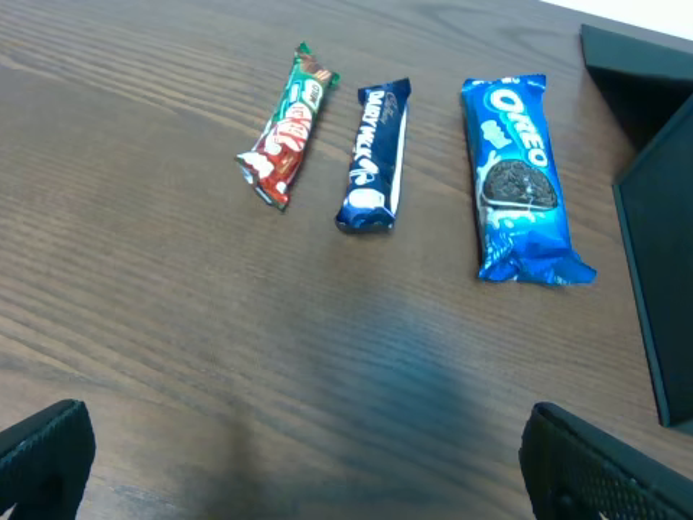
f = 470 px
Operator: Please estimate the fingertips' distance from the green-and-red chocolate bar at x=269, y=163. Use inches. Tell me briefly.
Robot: 7.6 inches, roughly.
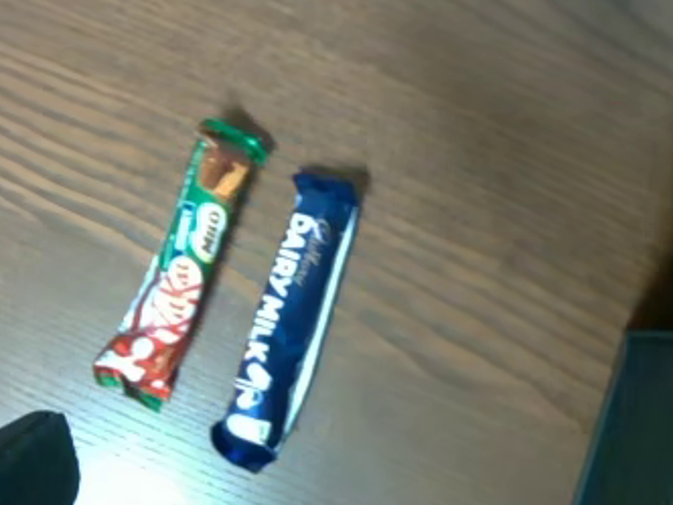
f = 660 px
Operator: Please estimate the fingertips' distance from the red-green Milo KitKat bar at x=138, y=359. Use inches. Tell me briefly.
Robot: 9.4 inches, roughly.
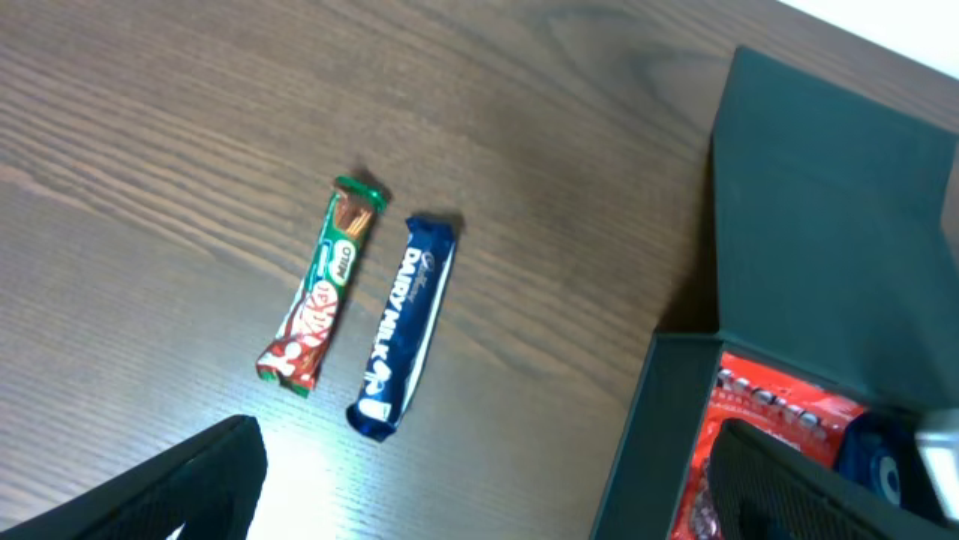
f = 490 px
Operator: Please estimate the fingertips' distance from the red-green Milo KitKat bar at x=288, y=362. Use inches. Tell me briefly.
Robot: 9.3 inches, roughly.
